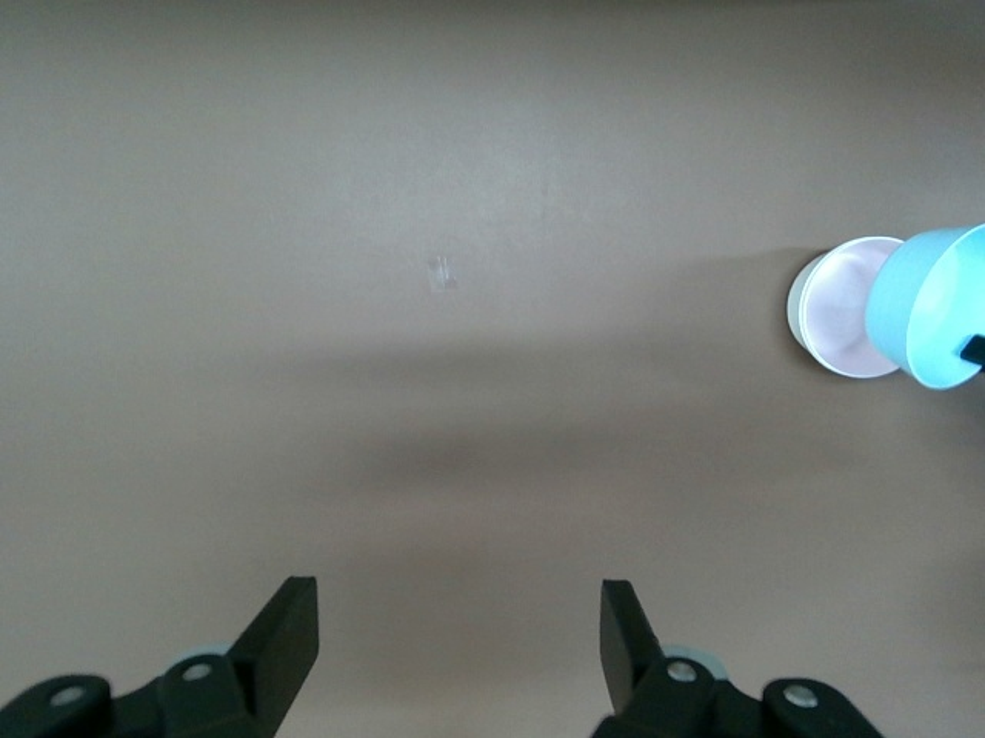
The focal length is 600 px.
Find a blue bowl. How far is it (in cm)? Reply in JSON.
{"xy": [925, 308], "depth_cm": 42.3}
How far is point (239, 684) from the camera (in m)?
0.108
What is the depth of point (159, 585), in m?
0.577
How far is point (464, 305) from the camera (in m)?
0.534
